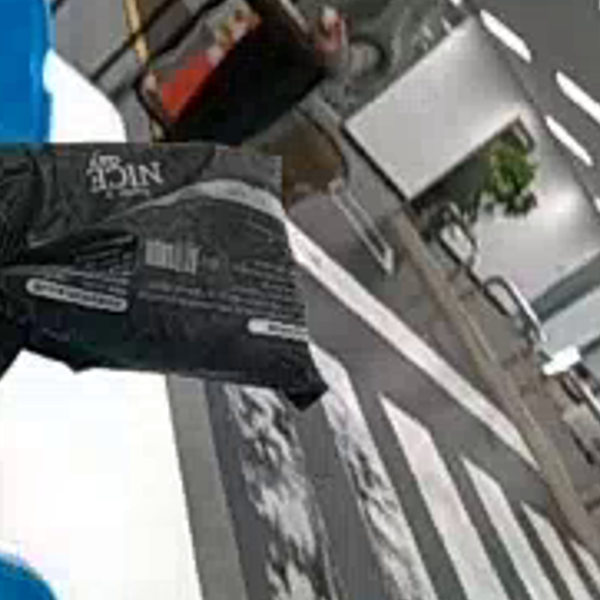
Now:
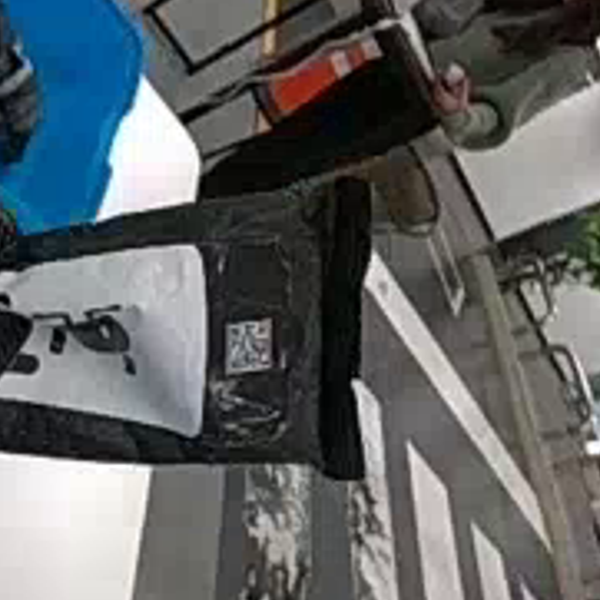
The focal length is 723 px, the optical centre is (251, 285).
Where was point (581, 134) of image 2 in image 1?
[457, 80]
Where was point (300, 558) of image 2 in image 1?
[312, 523]
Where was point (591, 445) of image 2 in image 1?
[548, 366]
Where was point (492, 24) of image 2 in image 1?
out of view
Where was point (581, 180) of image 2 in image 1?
[469, 125]
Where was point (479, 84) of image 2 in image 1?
[353, 25]
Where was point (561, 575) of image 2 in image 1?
[555, 487]
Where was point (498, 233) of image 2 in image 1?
[408, 193]
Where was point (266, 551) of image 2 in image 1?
[280, 525]
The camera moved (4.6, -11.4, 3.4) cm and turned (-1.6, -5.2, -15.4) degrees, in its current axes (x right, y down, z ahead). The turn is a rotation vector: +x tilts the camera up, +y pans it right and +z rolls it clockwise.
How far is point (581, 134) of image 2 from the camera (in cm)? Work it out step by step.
In image 1: (457, 80)
Lens distortion: small
Without the rotation = (457, 80) rotated by (1.6, 5.2, 15.4) degrees = (584, 125)
Shift in y = 125 − 134 = -9 px, too small to triangulate
Depth by eye ≈ 687.1 cm
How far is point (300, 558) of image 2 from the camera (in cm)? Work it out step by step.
In image 1: (312, 523)
Lens distortion: small
Without the rotation = (312, 523) rotated by (1.6, 5.2, 15.4) degrees = (314, 519)
Shift in y = 519 − 558 = -39 px
Pixels from centre = 519 − 285 = 234 px
Depth = (focal length × move down − pixels from centre × move ahead) / shift = (723 × (-11.4) − 234 × 3.4) / (-39) = (-8242.2 − 795.6) / (-39) = -9037.8 / (-39) = 231.7 cm
